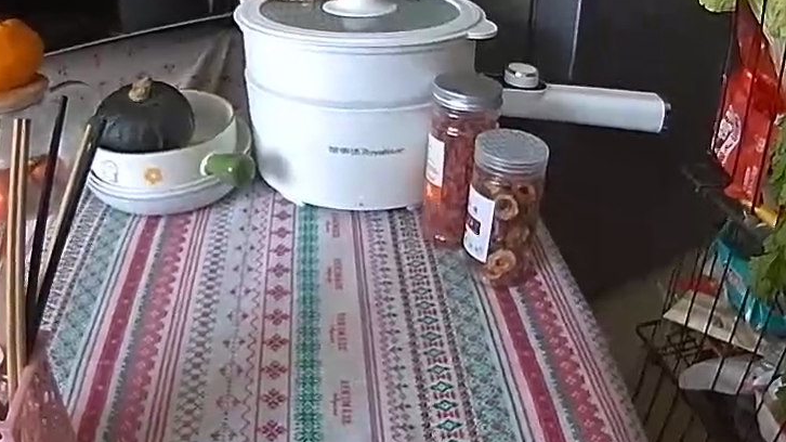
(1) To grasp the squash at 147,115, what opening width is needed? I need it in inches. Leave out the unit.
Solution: 4
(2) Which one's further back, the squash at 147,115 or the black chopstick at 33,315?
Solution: squash
